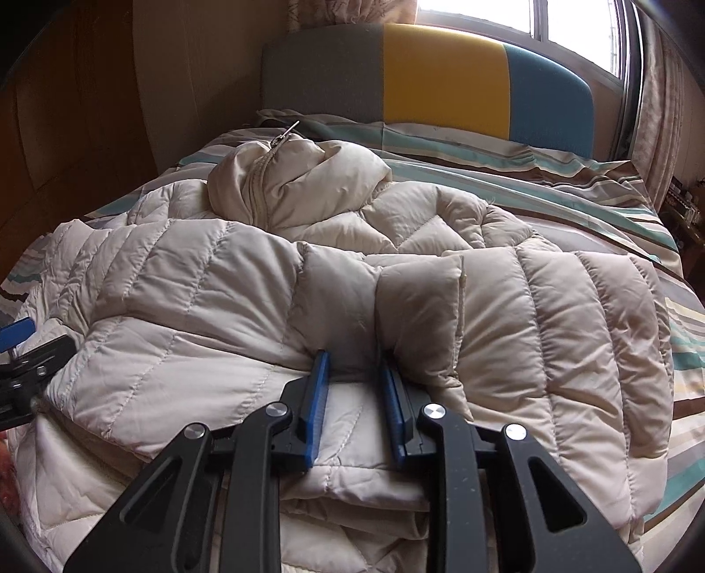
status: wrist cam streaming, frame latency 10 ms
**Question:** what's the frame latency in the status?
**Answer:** 10 ms

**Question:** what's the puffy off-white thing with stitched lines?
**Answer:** It's a quilted puffer jacket, partly folded.

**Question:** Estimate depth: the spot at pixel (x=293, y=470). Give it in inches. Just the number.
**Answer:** 2.5

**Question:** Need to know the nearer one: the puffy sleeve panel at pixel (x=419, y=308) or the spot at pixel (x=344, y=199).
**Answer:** puffy sleeve panel at pixel (x=419, y=308)

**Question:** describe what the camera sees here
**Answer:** Black and blue gripper jaws are at a puffy off-white jacket lying on a striped bed, with a color-blocked headboard and a window behind.

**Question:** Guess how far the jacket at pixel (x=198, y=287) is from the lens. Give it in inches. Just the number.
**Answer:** 4.5

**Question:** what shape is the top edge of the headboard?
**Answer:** It's a gentle curve that slopes down at the side by the window.

